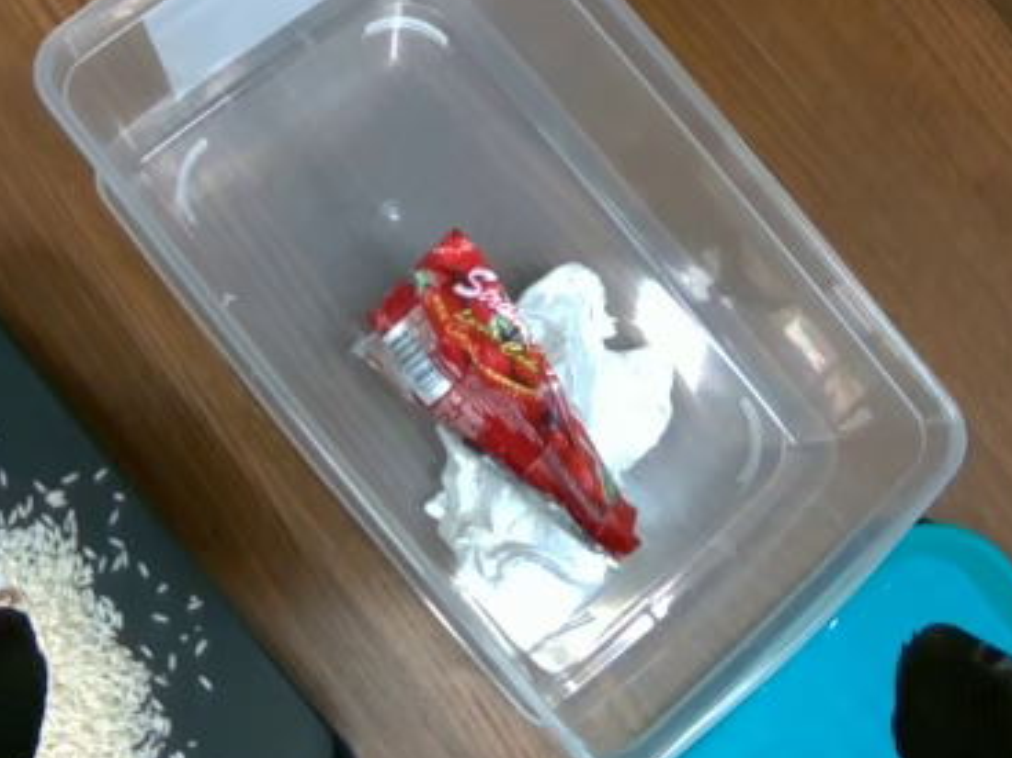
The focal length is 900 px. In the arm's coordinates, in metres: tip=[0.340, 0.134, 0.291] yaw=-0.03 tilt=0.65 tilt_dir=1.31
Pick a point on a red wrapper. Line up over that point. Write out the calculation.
Red wrapper: pixel (456, 351)
Where the gripper would land: (352, 542)
Gap right in the image ≈ 0.034 m
Gap up in the image ≈ 0.073 m
Image right, in the arm's axes = (cos(yaw), sin(yaw)) = (cos(-0.03), sin(-0.03)) = (1.000, -0.030)
Image up, in the arm's axes = (-sin(yaw), cos(yaw)) = (0.030, 1.000)
Move = gap right × image right + gap up × image up = 0.034 × (1.000, -0.030) + 0.073 × (0.030, 1.000) = (0.036, 0.072) m
New position = tip + move = (0.340, 0.134) + (0.036, 0.072) = (0.376, 0.206) m
Distance to move = √(0.036² + 0.072²) = 0.080 m
Lined up before moving (within 0.02 m)? 0.080 ≥ 0.02, so no
